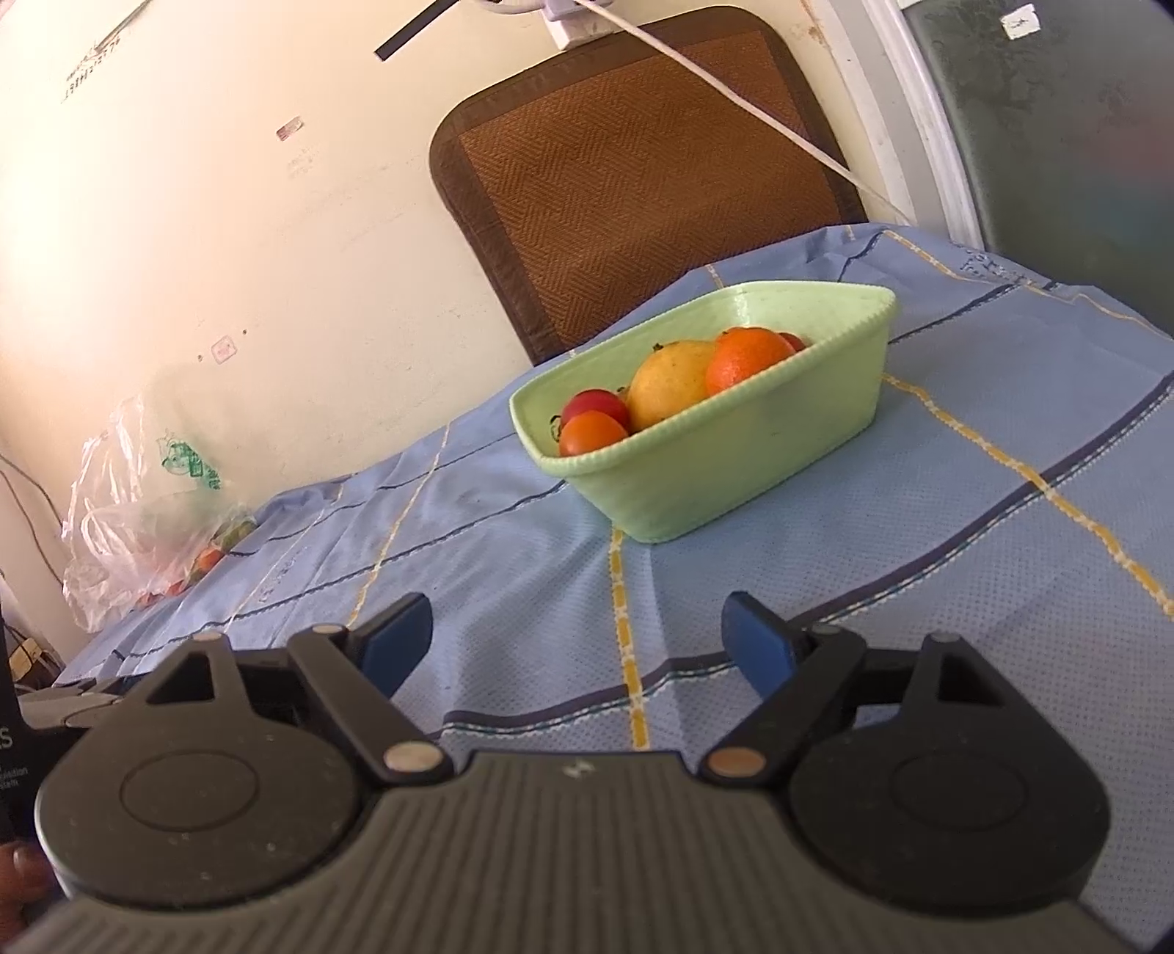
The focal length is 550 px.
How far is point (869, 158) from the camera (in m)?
0.45
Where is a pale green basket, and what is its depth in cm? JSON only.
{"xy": [723, 452], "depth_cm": 19.5}
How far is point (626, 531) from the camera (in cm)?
22.3
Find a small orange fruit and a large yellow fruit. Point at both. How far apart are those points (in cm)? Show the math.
Small orange fruit: pixel (588, 432), depth ≈ 21.2 cm
Large yellow fruit: pixel (666, 385), depth ≈ 22.3 cm
Difference across the image ≈ 3.8 cm
Depth difference = 22.3 - 21.2 = 1.1 cm
Distance = √(difference across the image² + depth difference²) = √(3.8² + 1.1²) = 4.0 cm
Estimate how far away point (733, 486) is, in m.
0.21
